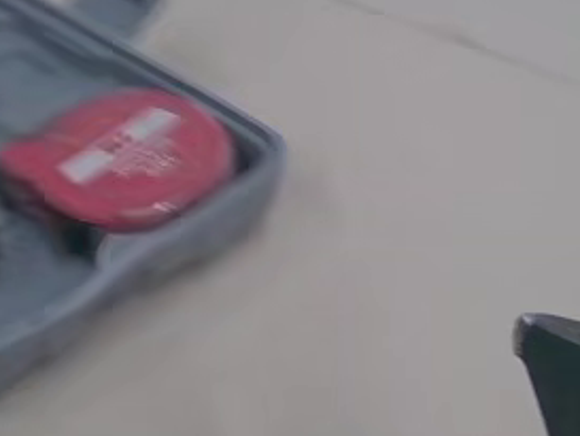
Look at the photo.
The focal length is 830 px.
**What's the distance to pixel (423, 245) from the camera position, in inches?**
approx. 9.5 in

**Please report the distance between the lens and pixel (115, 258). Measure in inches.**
approx. 8.1 in

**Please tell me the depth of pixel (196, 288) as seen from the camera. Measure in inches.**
approx. 8.7 in

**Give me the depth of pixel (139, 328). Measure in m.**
approx. 0.209 m

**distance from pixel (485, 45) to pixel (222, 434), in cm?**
approx. 20.1 cm

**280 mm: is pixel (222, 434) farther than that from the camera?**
no

